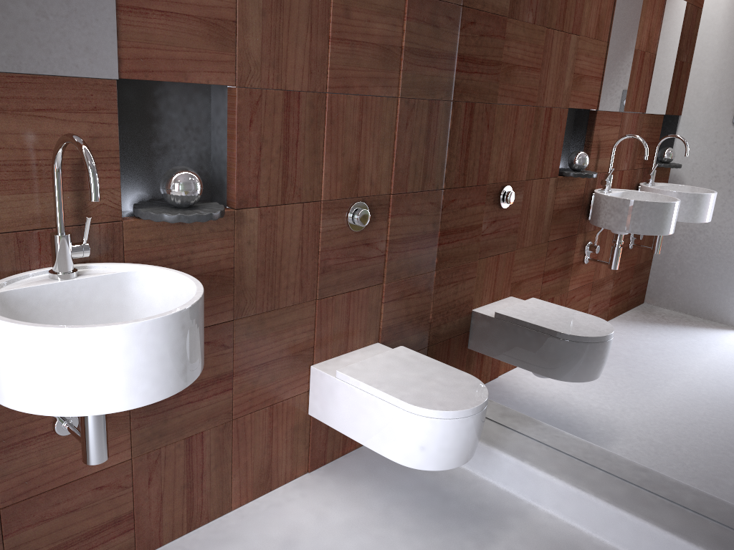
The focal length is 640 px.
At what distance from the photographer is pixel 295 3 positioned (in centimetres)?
170

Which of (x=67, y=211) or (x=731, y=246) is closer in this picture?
(x=67, y=211)

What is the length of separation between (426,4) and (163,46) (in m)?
0.95

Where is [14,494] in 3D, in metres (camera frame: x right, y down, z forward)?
(-0.81, 0.50, 1.46)

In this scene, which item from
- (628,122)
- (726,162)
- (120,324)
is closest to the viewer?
(120,324)

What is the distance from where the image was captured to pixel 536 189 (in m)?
2.11

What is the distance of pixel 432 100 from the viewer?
2.19 metres

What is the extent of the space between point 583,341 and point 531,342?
0.19 m

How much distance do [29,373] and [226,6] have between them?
98cm

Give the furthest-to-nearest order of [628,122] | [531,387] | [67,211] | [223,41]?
[531,387]
[628,122]
[223,41]
[67,211]

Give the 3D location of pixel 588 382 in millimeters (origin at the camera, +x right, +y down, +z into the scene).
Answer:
(730, 352, 2090)

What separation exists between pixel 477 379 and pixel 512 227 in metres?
0.56

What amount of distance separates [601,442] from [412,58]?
1406 mm

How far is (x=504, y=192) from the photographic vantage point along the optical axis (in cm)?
220

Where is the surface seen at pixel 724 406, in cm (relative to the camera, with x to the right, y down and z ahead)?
(102, 38, 182)

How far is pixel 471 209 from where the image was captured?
2299 mm

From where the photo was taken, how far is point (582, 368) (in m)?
2.10

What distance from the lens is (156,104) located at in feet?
5.26

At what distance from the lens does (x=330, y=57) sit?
183 centimetres

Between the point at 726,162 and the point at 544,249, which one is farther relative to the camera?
the point at 544,249

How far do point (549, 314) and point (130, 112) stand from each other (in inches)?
56.6

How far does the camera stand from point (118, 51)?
4.56 ft

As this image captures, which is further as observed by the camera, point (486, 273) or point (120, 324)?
point (486, 273)
